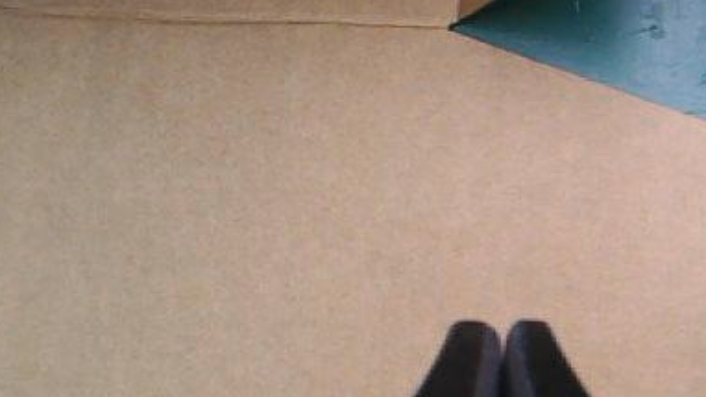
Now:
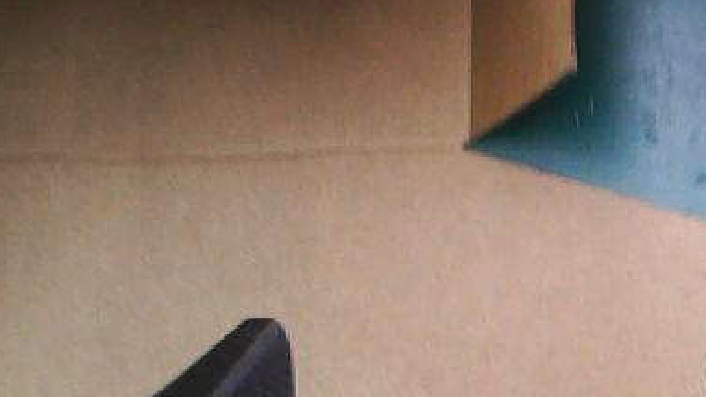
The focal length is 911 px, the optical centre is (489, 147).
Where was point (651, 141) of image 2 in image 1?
[656, 35]
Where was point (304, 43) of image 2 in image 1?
out of view
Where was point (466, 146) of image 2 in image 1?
[452, 27]
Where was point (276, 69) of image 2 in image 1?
out of view
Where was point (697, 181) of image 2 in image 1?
[703, 81]
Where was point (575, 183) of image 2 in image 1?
[570, 73]
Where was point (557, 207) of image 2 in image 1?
[547, 98]
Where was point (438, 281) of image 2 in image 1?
[412, 169]
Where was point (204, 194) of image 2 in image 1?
[161, 59]
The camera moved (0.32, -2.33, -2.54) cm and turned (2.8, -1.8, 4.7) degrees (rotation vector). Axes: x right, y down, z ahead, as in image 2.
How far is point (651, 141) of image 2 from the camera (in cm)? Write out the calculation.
Match in image 1: (656, 35)
Lens distortion: small
With the camera's turn undone = (656, 35) rotated by (-2.8, 1.8, -4.7) degrees = (677, 65)
Parallax in y = 65 - 141 = -76 px
Pixels from centre = 65 - 147 = -82 px
Depth = (focal length * move down - pixels from centre * move ahead) / parallax = (911 * (-2.33) - (-82) * (-2.54)) / (-76) = (-2122.63 - 208.28) / (-76) = -2330.91 / (-76) = 30.7 cm
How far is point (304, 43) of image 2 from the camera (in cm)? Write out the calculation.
Match in image 1: out of view, so can't triangulate
Depth ≈ 34.1 cm
